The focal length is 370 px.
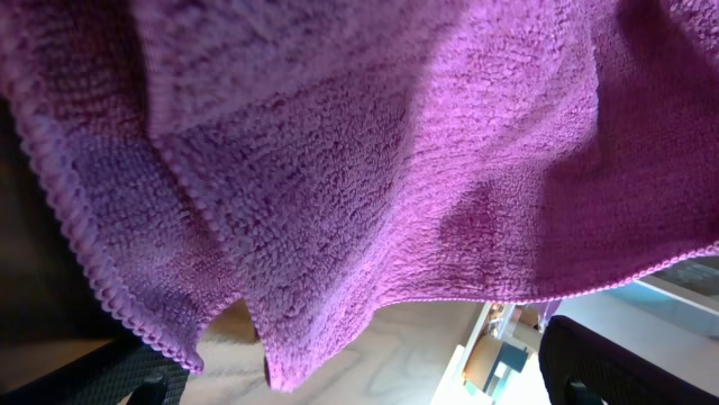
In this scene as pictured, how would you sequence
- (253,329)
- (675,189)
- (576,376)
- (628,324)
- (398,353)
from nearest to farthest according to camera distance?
1. (576,376)
2. (253,329)
3. (675,189)
4. (398,353)
5. (628,324)

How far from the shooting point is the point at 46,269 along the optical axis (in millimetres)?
64

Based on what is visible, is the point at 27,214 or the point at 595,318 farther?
the point at 595,318

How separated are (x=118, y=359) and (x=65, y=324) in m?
0.01

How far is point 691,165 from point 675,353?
10.812 feet

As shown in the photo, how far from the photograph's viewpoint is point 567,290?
0.532 ft

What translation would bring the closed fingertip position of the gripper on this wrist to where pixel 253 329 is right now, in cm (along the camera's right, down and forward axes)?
(-3.6, 0.9, 2.8)

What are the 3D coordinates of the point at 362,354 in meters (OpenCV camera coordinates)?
(0.000, 0.100, 0.240)

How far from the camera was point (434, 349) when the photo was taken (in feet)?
1.70

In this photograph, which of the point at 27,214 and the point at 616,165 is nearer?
the point at 27,214

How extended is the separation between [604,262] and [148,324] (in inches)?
6.76

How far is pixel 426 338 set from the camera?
1.399ft

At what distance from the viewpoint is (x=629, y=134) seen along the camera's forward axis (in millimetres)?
153

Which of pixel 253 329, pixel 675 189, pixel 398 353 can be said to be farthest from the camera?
pixel 398 353

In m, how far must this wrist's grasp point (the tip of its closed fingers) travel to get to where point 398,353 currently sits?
0.26

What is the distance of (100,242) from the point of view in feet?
0.22

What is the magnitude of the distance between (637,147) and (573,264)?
5.6cm

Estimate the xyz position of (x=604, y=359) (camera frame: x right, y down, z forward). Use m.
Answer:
(0.047, 0.031, 0.071)

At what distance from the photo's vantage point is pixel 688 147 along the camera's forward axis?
144 millimetres

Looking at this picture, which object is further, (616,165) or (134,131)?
(616,165)

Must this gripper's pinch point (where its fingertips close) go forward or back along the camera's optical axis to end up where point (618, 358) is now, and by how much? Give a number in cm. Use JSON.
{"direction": "back", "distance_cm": 2.6}

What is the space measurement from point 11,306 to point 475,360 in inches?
51.36

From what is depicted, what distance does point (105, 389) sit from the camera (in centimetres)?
6.6

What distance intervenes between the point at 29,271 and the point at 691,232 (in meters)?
0.20

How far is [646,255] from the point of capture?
0.15 meters

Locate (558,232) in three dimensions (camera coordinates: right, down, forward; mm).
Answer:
(89, 13, 165)

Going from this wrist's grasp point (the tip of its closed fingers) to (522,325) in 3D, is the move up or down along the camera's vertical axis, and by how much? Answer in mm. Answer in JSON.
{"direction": "down", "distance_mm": 520}
